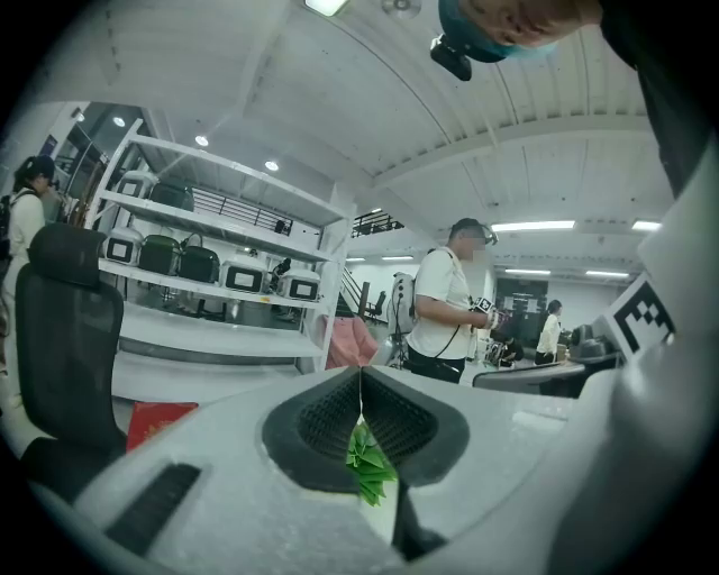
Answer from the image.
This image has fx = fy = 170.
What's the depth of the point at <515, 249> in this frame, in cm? 335.7 cm.
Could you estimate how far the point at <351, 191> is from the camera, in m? Close to 2.194 m.
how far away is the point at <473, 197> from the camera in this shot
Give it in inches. Looks like 85.0 in.
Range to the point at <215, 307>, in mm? 2493 mm from the camera.
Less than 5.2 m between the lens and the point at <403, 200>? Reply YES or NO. YES
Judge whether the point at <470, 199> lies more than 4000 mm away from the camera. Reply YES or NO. NO
